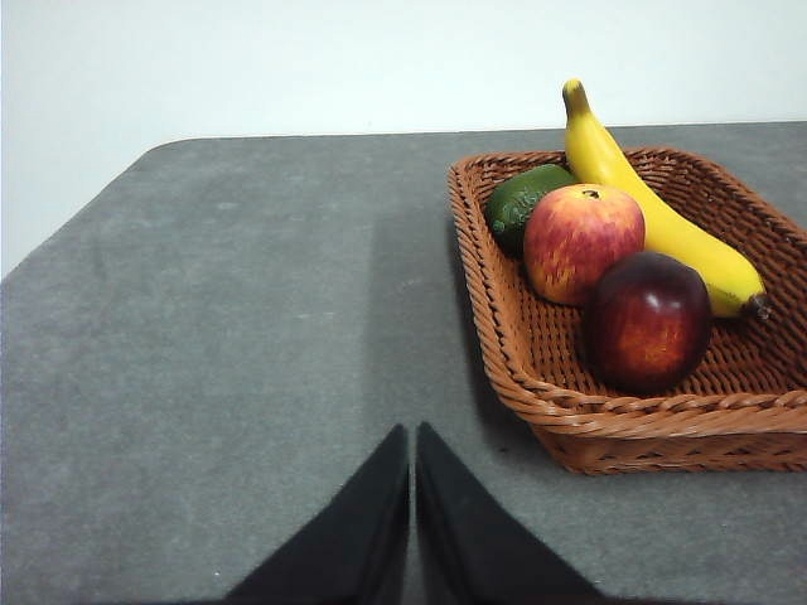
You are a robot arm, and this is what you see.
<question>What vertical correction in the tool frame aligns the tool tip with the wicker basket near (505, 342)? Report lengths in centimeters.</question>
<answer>down by 3.0 cm</answer>
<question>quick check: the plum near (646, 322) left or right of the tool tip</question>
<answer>right</answer>
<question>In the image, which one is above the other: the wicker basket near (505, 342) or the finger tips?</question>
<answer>the wicker basket near (505, 342)</answer>
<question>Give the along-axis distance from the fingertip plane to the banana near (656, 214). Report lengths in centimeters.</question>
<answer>around 25.9 cm</answer>
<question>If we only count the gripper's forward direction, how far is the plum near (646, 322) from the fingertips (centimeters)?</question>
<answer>around 13.8 cm</answer>
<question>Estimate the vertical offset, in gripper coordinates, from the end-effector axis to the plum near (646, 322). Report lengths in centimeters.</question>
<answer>down by 2.9 cm</answer>
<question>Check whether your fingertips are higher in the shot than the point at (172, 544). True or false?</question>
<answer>true</answer>
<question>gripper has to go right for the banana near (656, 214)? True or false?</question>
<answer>true</answer>
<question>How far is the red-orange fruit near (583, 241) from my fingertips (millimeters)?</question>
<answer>around 227 mm</answer>
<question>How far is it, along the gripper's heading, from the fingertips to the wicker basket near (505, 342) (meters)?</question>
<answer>around 0.117 m</answer>
